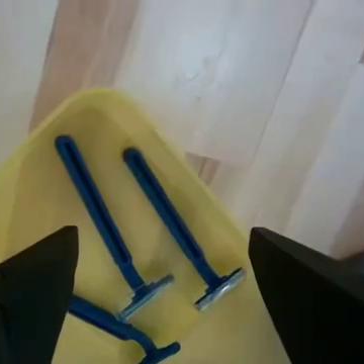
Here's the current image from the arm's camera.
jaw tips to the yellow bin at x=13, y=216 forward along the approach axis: 74 millimetres.
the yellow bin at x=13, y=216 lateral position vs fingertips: 80 millimetres left.
